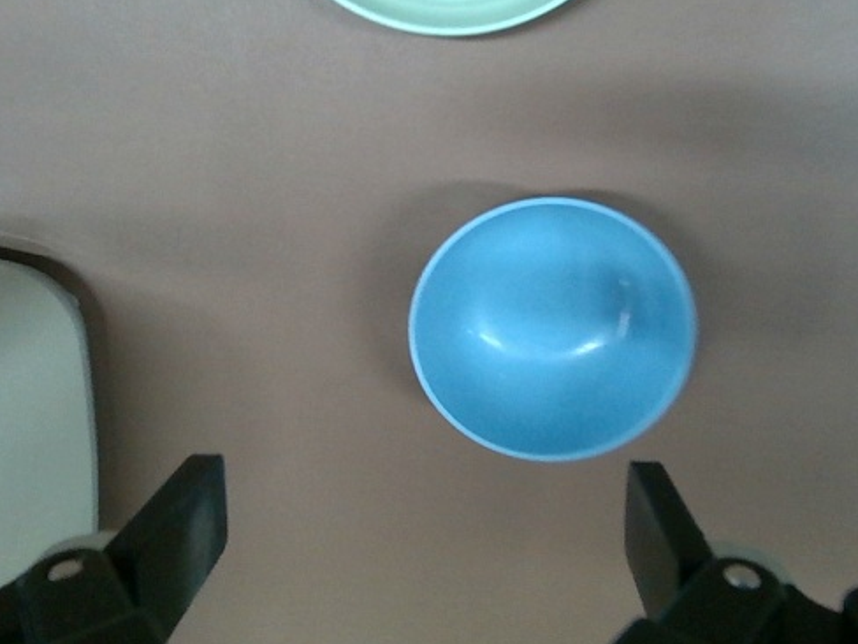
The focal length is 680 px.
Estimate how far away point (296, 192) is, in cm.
36.7
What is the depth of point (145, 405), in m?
0.41
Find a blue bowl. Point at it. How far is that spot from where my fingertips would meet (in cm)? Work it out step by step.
Where the fingertips would meet: at (426, 497), depth ≈ 16.4 cm
Blue bowl: at (552, 312), depth ≈ 36.7 cm
Ahead = object depth − fingertip depth = 36.7 − 16.4 = 20.3 cm
Right of the fingertips ≈ 5.5 cm
Down from the fingertips ≈ -2.3 cm
Total distance = √(ahead² + right² + down²) = √(20.3² + 5.5² + (-2.3)²) = 21.2 cm
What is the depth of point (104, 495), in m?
0.43
